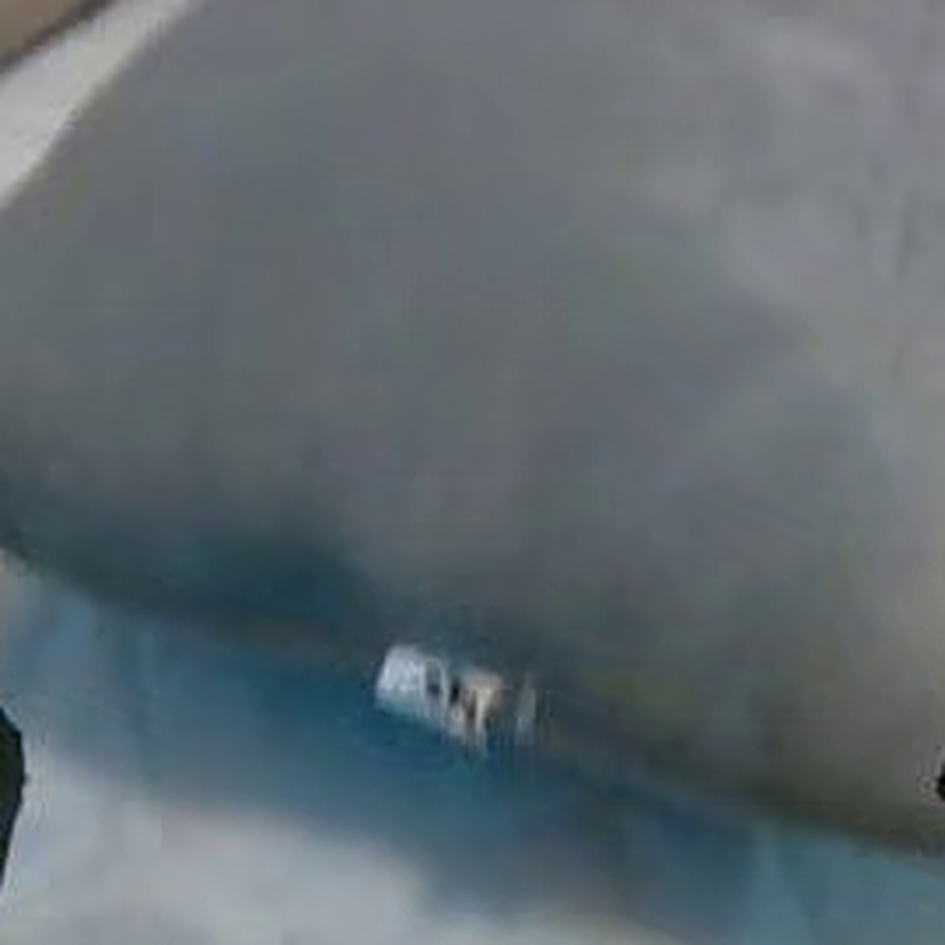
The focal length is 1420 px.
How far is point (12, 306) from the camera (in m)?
0.298
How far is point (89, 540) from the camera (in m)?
0.286
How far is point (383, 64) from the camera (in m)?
0.301
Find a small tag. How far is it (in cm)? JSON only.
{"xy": [460, 698], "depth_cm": 26.0}
